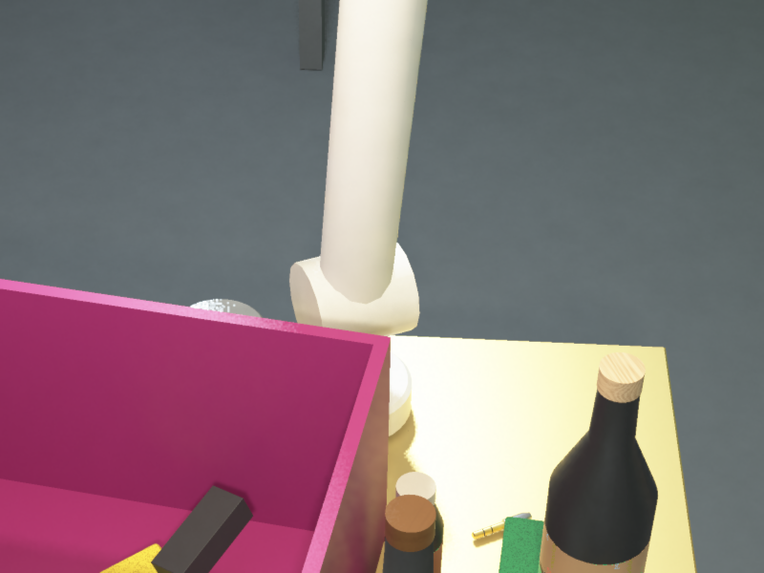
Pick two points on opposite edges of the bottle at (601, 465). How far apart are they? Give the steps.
Physical span ≈ 6.0 cm
Endpoints: (561, 460), (649, 471)
Span in pixels = √((649 - 561)² + (471 - 460)²) = 89 px
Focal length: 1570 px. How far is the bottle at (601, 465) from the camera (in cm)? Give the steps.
Depth = focal length × physical span / span in pixels = 1570 × 6.0 / 89 = 105.8 cm
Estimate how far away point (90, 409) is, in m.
1.266
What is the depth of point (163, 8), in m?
3.330
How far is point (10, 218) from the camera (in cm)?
275.8
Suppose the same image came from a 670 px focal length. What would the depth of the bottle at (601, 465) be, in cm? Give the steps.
Depth = focal length × physical span / span in pixels = 670 × 6.0 / 89 = 45.2 cm
